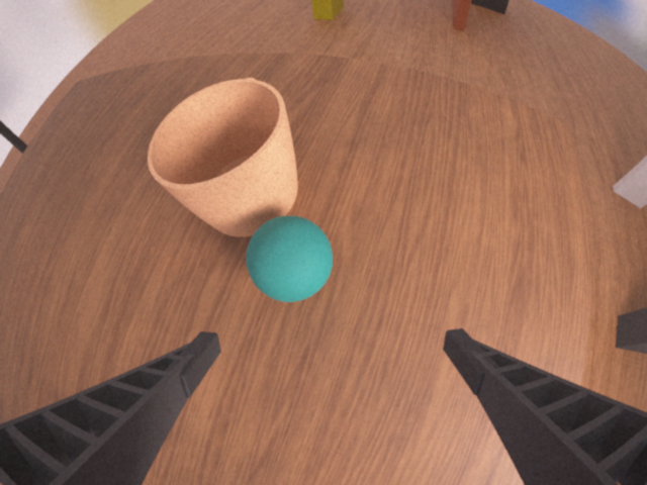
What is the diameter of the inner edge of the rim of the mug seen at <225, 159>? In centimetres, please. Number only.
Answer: 9.3
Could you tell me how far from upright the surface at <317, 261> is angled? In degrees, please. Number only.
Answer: 37
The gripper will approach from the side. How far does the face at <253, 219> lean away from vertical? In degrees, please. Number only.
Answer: 5
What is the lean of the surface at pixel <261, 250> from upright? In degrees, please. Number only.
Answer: 65
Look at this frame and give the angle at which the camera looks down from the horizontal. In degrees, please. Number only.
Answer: 68
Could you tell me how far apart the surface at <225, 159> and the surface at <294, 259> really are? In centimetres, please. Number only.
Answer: 14.8
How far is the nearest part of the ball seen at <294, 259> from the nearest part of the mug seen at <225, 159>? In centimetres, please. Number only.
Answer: 1.1
